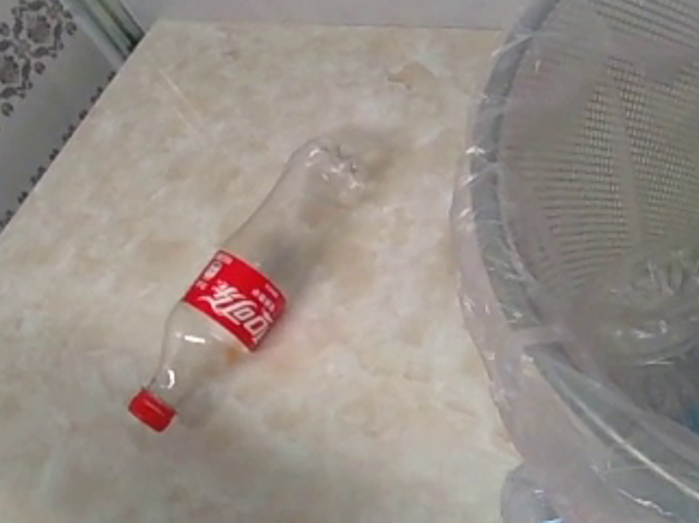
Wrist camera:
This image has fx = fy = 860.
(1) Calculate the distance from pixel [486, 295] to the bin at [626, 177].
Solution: 13cm
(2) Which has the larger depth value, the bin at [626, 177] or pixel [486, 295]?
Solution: the bin at [626, 177]
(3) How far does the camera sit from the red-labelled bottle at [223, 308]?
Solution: 58cm
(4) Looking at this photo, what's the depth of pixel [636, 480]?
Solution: 19cm
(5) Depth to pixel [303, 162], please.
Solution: 69cm
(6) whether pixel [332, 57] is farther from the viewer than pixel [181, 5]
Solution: no
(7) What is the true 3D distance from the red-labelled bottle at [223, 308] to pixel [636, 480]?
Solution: 42cm
